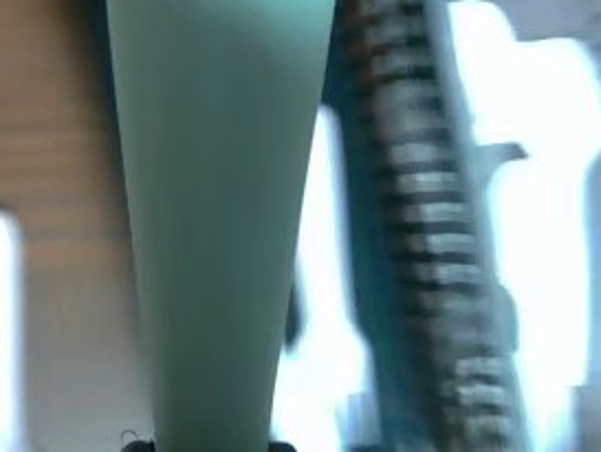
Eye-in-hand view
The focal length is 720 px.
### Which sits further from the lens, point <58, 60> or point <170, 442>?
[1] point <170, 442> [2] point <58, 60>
[2] point <58, 60>

